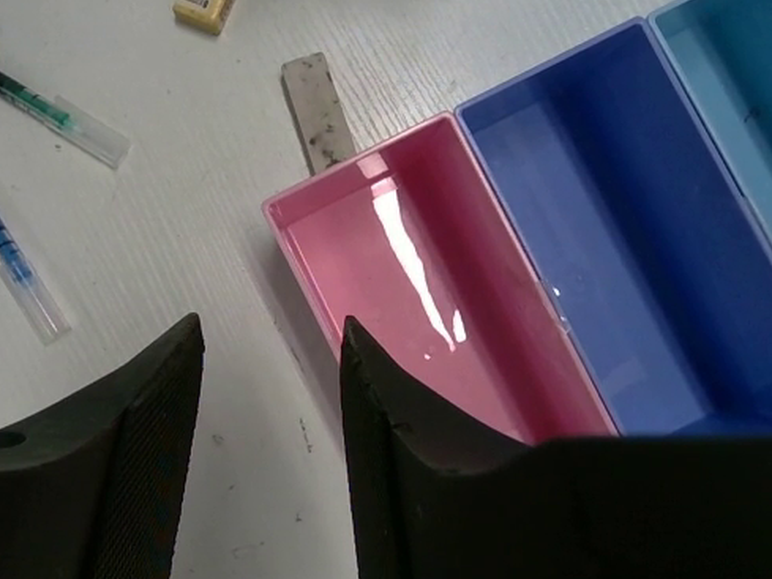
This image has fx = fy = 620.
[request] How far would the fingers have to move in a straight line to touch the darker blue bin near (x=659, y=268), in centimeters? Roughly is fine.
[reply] 21 cm
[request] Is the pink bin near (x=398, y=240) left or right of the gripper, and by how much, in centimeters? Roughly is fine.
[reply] 5 cm right
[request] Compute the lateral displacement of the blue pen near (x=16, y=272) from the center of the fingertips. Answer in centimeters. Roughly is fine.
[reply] 13 cm left
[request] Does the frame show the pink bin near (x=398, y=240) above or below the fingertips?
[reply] above
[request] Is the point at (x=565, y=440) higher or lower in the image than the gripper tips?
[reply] lower
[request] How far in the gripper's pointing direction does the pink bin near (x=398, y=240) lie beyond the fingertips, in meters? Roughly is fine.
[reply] 0.10 m
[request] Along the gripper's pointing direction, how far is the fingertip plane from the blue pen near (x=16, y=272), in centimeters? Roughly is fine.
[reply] 10 cm
